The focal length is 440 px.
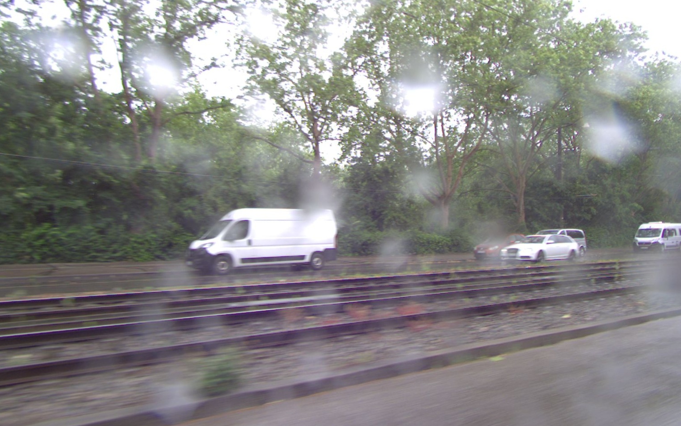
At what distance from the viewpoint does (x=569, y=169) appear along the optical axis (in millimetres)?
41784

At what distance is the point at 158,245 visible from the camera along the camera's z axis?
20333 mm

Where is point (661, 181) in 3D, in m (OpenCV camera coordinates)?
(37.43, -3.50, 52.27)

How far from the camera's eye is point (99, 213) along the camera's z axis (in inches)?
774

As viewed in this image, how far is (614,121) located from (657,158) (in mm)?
19873

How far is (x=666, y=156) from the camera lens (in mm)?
44362

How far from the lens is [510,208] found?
4276 cm

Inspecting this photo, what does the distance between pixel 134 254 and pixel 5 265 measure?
4987 mm

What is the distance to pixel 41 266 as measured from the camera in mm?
15719

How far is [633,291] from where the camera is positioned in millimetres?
10247

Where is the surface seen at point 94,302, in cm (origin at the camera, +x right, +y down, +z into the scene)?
(-464, 161, 821)

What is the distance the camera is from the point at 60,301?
312 inches

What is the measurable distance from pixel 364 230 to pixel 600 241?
2969 centimetres

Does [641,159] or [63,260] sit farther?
[641,159]

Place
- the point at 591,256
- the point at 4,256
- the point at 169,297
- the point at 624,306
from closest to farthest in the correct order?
the point at 624,306 → the point at 169,297 → the point at 4,256 → the point at 591,256

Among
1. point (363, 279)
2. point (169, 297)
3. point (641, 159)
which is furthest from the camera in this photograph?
point (641, 159)

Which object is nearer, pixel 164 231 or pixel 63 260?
pixel 63 260

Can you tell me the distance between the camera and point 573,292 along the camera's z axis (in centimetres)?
936

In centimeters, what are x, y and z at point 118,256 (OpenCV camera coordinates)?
(-992, 184, 1948)

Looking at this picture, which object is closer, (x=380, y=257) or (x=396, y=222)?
(x=380, y=257)

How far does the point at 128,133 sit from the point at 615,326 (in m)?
19.4

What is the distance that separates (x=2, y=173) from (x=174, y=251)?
7.27 metres

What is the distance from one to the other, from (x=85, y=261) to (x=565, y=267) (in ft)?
60.1
